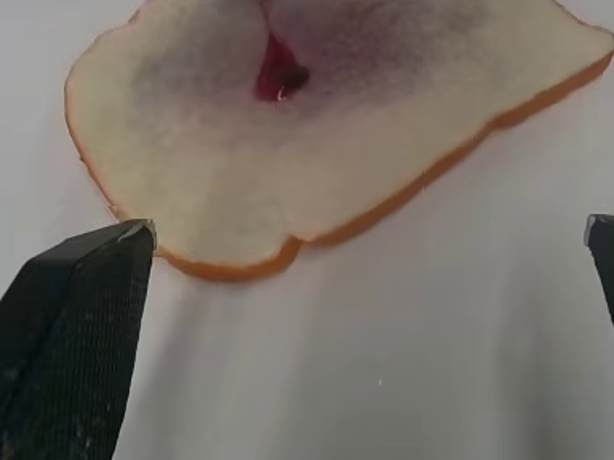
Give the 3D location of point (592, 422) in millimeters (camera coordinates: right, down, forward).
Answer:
(58, 39, 130)

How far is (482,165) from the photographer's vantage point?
0.160m

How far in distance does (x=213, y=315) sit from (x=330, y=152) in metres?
0.049

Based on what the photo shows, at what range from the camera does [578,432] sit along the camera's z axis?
130 mm

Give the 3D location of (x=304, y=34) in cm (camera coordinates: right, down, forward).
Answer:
(-0.1, -5.6, 17.7)

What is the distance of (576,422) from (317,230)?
68 mm

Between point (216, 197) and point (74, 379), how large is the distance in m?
0.087

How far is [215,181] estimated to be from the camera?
0.159 m

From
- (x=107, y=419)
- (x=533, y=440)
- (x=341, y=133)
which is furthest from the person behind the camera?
(x=341, y=133)

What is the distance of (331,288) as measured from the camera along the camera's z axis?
0.497 feet

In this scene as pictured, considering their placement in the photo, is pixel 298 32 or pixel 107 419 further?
pixel 298 32

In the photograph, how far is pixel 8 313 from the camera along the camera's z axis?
71 millimetres

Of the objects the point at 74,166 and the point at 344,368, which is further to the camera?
the point at 74,166

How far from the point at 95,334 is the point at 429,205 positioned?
9.8cm

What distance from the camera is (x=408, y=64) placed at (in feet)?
0.549

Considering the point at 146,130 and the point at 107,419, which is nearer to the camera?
the point at 107,419

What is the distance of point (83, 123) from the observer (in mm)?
175

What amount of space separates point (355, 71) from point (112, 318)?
10.6 centimetres

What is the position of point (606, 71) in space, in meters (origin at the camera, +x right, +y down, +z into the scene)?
(0.082, -0.044, 0.169)

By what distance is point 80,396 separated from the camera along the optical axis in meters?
0.076

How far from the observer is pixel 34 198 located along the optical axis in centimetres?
17.7

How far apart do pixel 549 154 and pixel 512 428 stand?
0.069 meters

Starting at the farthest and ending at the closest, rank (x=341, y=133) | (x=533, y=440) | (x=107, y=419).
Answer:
1. (x=341, y=133)
2. (x=533, y=440)
3. (x=107, y=419)
